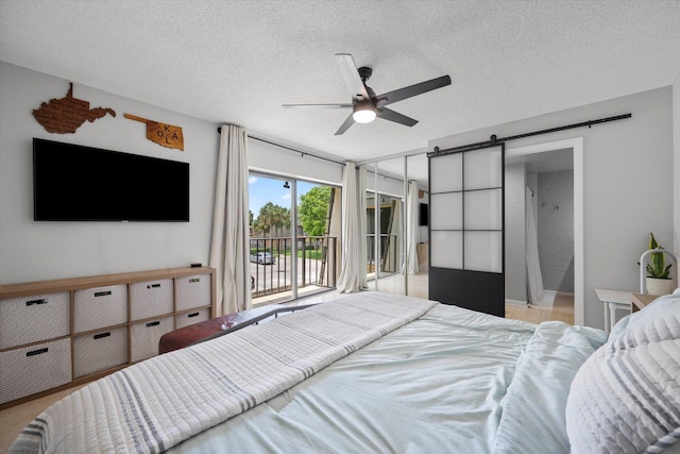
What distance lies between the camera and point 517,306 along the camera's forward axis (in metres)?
4.04

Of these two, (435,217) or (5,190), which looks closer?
(5,190)

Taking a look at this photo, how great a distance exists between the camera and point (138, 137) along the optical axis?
9.00ft

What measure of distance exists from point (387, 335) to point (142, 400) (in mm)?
1032

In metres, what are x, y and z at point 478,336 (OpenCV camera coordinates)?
(0.70, 0.55, 1.38)

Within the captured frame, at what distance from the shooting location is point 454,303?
3621 millimetres

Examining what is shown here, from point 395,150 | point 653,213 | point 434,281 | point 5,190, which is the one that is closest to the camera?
point 5,190

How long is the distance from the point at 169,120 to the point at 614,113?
4.56m

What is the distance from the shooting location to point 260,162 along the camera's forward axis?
3.81 metres

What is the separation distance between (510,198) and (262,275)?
4105mm

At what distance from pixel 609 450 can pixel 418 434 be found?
402 mm

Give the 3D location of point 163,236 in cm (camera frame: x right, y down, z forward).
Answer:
(-189, 10, 291)

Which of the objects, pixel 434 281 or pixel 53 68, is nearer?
pixel 53 68

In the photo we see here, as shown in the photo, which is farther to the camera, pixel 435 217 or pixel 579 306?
pixel 435 217

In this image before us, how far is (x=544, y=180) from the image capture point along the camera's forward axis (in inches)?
192

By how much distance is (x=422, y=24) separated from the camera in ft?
5.61

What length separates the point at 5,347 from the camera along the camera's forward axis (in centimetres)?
182

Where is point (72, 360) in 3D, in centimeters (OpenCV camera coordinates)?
(-202, 101, 206)

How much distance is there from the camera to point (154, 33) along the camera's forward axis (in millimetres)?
1797

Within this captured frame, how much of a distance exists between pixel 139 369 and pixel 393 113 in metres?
2.27

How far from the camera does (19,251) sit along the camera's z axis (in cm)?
214

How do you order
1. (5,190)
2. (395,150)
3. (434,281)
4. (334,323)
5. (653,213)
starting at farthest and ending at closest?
(395,150) > (434,281) > (653,213) > (5,190) > (334,323)

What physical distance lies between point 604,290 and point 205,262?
13.8 feet
